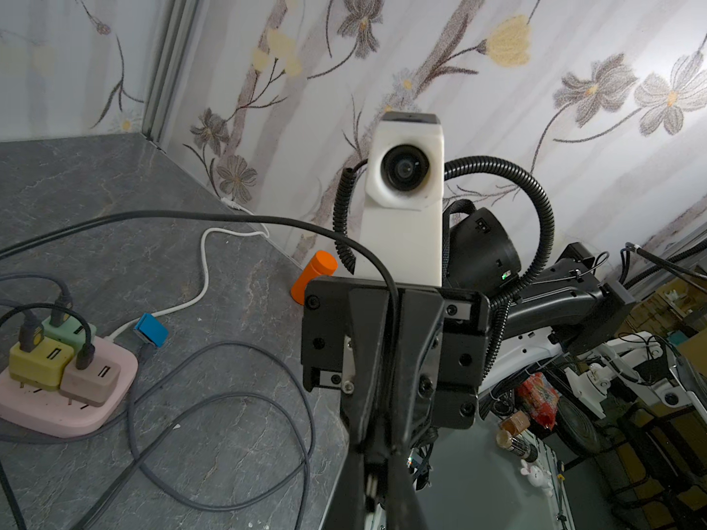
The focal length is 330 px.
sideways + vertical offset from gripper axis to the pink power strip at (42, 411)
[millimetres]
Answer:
322 millimetres left and 155 millimetres down
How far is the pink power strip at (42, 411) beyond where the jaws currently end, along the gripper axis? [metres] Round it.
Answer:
0.17 metres
